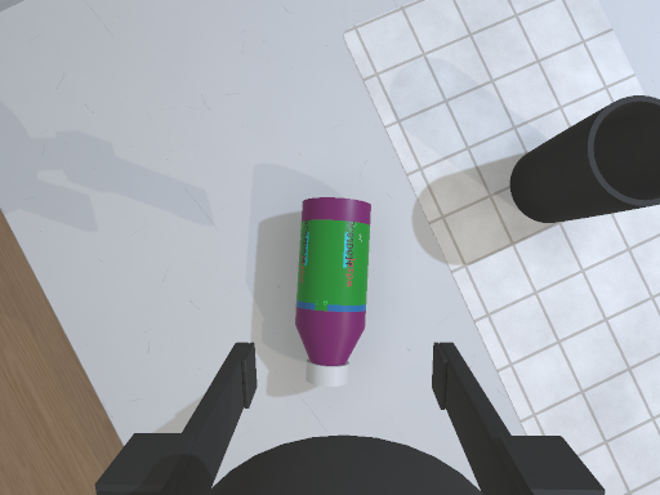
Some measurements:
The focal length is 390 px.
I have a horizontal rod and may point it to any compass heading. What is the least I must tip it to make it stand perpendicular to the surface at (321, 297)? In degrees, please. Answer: Around 72 deg.
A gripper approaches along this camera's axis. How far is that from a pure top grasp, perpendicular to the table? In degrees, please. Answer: Around 4 deg.
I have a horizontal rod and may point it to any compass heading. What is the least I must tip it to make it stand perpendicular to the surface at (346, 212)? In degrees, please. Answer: Around 77 deg.
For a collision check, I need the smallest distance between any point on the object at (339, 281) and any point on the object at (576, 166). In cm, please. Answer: Around 11.6 cm.
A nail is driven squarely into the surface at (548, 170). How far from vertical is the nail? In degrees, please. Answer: Around 89 deg.
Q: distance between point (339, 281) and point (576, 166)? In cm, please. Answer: Around 15.8 cm.
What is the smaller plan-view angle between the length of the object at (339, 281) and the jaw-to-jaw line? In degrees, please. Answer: Around 86 deg.
